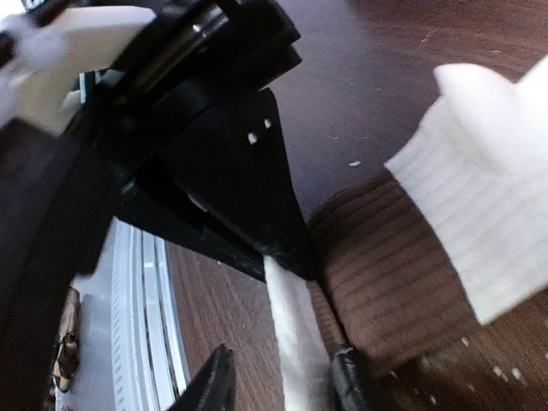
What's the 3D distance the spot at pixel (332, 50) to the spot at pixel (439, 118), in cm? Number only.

12.0

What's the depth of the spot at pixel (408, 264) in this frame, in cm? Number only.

9.4

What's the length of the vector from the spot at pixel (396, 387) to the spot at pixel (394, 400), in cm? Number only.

0.5

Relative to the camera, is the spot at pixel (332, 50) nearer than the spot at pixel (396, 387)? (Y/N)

N

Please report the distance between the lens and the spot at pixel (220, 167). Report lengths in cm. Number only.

7.4

